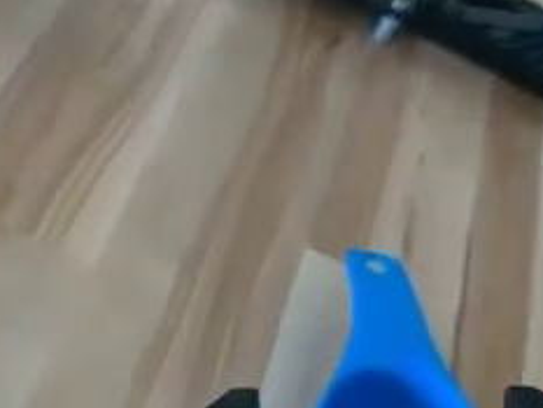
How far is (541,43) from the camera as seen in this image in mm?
506

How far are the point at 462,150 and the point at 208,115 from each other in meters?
0.16

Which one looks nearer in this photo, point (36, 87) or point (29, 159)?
point (29, 159)

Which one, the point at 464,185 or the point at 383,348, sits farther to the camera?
the point at 464,185

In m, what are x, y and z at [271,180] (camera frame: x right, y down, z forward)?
(0.001, -0.011, 0.402)

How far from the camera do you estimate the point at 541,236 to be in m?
0.45

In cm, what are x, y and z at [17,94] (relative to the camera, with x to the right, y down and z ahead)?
(-12.1, -5.1, 38.0)

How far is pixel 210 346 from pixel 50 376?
6.9 cm

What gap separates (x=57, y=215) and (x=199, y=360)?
0.09m

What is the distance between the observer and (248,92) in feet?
1.42

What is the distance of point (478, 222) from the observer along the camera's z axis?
437 millimetres

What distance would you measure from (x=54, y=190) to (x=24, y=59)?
79 mm

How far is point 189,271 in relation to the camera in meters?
0.35

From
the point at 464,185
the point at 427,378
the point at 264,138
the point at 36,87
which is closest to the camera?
the point at 427,378

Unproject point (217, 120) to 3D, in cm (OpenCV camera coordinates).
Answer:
(-2.8, -4.4, 41.4)

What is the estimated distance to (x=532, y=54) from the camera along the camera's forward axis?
1.679 ft

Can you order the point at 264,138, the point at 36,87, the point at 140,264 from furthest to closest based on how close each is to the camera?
the point at 264,138, the point at 36,87, the point at 140,264

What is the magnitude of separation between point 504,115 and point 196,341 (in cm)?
28.0

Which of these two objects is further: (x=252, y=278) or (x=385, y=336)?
(x=252, y=278)

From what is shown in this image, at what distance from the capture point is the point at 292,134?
42.6 cm

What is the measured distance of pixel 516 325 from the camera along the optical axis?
40.1cm

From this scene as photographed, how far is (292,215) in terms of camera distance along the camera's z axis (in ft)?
1.29

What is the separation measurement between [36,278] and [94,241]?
3.2cm
